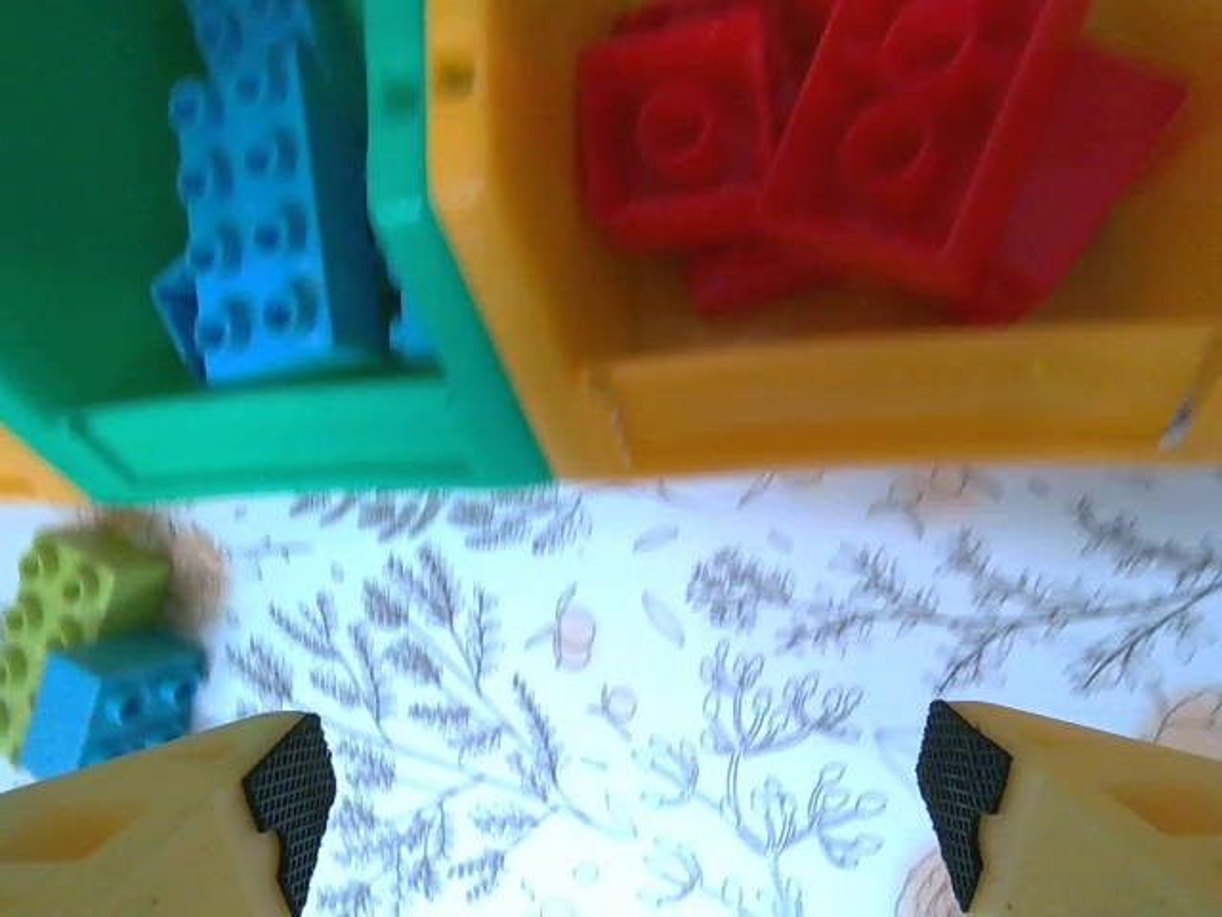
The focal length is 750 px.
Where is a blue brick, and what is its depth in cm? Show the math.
Pixel: (281, 256)
Opposite edges: (261, 64), (294, 371)
Span in pixels = sqrt((294 - 261)^2 + (371 - 64)^2) = 309 px
Physical span: about 6.4 cm
Depth = focal length * physical span / span in pixels = 750 * 6.4 / 309 = 15.5 cm
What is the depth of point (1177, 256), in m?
0.13
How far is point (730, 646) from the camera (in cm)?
16.8
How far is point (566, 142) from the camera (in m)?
0.12
